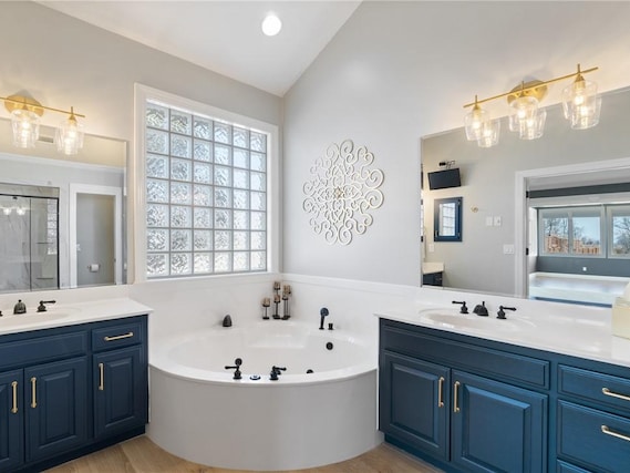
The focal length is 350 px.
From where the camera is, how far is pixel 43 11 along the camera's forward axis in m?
2.26

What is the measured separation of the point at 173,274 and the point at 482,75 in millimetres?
2775

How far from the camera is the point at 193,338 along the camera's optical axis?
2.83 meters

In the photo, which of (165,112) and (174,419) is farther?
(165,112)

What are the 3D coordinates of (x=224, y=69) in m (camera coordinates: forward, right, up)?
(3.18, -0.85, 1.55)

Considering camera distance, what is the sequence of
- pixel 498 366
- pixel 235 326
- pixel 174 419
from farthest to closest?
pixel 235 326
pixel 174 419
pixel 498 366

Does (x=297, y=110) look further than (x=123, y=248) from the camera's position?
Yes

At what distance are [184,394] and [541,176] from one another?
2553mm

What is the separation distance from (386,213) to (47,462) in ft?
8.95

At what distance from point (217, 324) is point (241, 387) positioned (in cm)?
119

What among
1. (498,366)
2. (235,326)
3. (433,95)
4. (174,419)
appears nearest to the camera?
(498,366)

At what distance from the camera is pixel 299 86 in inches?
138

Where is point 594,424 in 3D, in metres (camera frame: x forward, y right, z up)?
(1.50, 1.17, -0.79)

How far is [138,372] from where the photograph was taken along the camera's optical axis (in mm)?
2250

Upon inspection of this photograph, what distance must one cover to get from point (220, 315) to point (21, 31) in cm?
253

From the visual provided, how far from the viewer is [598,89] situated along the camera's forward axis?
1.90m

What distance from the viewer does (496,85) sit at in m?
2.25

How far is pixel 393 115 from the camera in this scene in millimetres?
2758

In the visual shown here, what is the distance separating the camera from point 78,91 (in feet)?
7.89

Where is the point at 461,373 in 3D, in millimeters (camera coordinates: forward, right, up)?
(1919, 794, -749)

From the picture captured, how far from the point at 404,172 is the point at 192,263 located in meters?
1.98

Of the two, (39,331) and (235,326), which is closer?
(39,331)

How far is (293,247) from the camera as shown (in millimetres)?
3566
